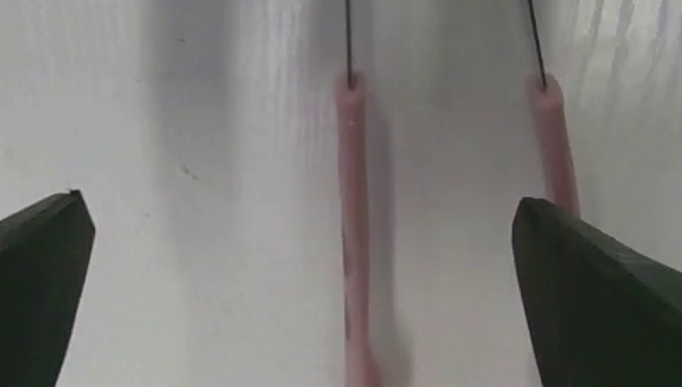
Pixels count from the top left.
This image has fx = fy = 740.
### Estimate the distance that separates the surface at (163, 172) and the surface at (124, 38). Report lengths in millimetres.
38

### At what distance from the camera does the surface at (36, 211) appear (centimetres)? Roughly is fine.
13

